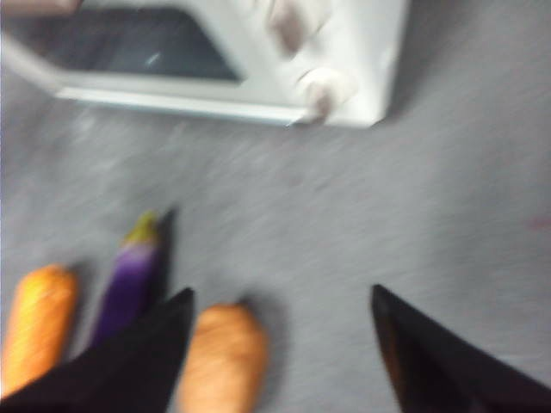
The gripper's remaining advance to be level with the eggplant at column 130, row 285 is 18.6 centimetres.
The side offset from the fingertips to the eggplant at column 130, row 285 works out to 13.2 centimetres left.
